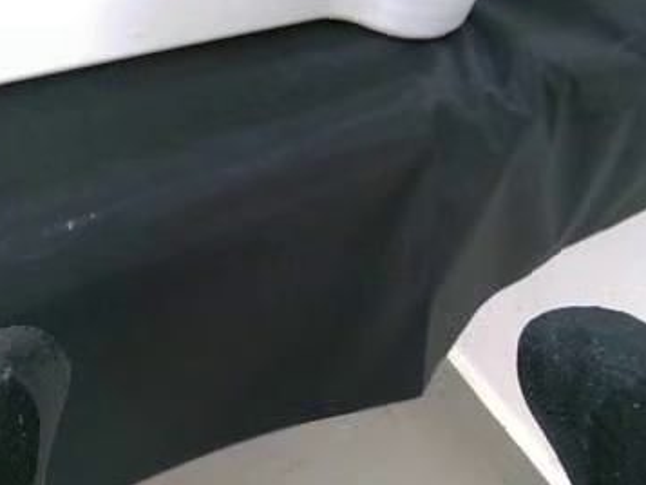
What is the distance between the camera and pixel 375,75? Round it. approx. 25cm
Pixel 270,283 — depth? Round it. approx. 23cm
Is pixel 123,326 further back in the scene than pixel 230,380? no
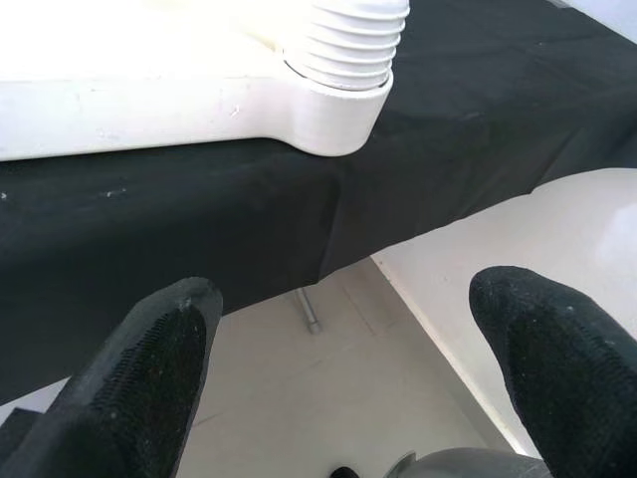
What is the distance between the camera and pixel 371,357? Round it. approx. 93cm
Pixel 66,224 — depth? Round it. approx. 18cm
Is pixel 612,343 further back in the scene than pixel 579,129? no
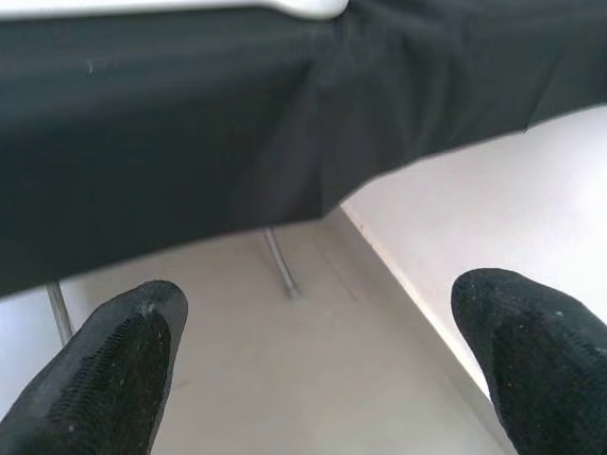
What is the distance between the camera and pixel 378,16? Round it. approx. 30cm
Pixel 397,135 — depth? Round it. approx. 33cm
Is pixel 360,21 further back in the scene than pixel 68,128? yes
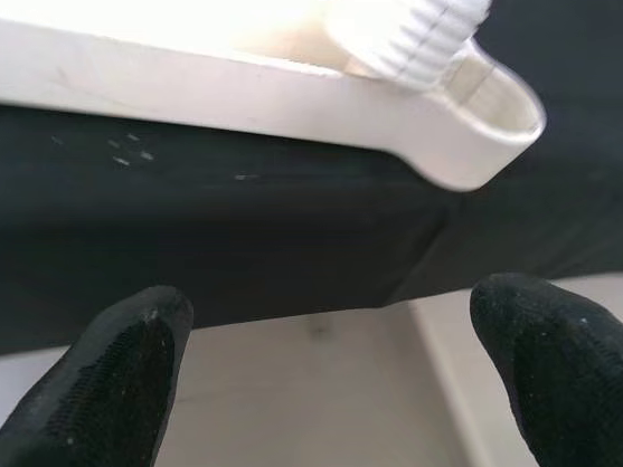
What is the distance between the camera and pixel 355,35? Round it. approx. 17cm
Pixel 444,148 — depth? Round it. approx. 22cm
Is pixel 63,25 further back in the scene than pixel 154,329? yes
